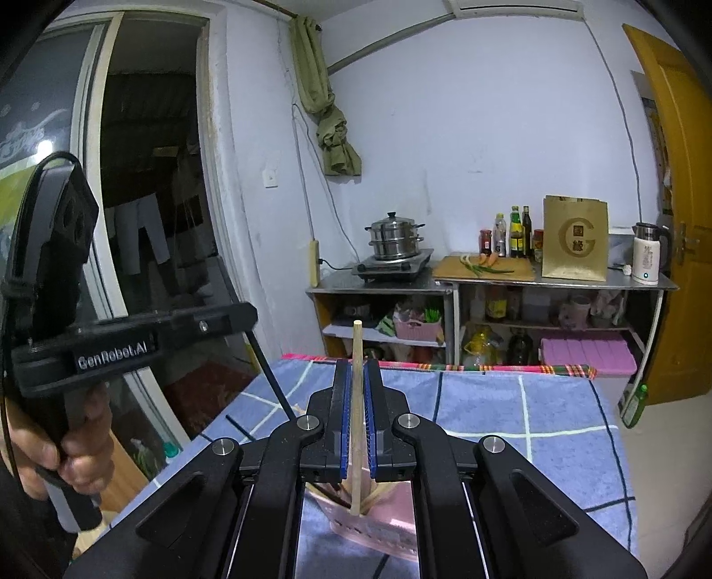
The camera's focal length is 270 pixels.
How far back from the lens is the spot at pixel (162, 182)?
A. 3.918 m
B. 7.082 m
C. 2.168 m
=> C
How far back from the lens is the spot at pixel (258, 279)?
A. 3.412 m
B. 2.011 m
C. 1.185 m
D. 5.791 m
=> C
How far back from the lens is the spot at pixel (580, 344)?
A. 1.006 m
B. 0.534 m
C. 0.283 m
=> A
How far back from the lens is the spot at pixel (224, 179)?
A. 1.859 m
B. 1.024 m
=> B
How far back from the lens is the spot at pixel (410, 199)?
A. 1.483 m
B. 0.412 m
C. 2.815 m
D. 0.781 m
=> A
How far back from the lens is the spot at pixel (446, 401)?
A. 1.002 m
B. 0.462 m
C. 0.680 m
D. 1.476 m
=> B
